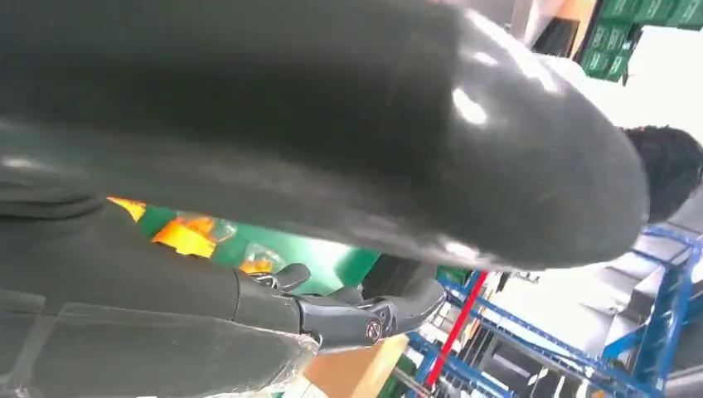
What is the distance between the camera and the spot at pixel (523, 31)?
103.9 cm
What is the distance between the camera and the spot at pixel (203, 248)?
34.0 cm
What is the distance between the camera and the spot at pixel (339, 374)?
78.0 cm
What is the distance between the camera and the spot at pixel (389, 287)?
84.0 cm
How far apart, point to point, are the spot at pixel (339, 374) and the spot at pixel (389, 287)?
21.9 cm
